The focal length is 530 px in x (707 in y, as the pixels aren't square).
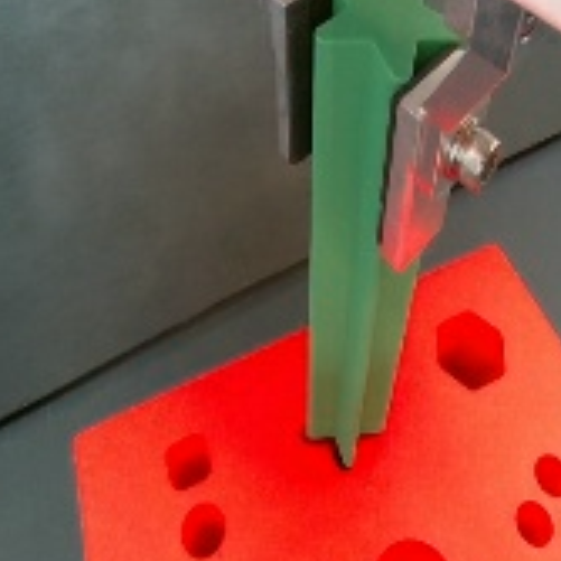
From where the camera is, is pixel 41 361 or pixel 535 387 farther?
pixel 41 361

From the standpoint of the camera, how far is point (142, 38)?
30.9 cm

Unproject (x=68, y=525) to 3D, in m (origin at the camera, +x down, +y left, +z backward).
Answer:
(0.095, 0.109, -0.278)

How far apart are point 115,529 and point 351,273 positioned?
135mm

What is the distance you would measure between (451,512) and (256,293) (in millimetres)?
168

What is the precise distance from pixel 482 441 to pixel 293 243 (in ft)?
0.52

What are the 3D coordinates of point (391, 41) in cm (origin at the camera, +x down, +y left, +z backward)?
(-4.0, -2.5, -11.7)

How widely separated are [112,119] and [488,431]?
23.8 centimetres

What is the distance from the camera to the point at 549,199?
1.205 feet

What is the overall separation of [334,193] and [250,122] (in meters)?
0.19

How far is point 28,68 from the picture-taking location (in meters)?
0.30

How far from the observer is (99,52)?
30.4 cm

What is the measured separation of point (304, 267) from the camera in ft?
1.15

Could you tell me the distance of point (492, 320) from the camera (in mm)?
260

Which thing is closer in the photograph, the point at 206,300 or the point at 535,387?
the point at 535,387

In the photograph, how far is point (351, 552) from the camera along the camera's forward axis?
21.0cm

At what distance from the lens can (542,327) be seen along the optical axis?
25.5cm

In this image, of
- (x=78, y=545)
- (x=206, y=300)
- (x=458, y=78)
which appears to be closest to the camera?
(x=458, y=78)

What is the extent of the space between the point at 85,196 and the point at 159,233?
0.142ft

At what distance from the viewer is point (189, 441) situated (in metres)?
0.24

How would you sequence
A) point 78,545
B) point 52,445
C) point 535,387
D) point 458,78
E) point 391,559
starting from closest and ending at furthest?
1. point 458,78
2. point 391,559
3. point 535,387
4. point 78,545
5. point 52,445

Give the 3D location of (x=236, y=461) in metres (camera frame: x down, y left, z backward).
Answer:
(0.060, 0.019, -0.234)
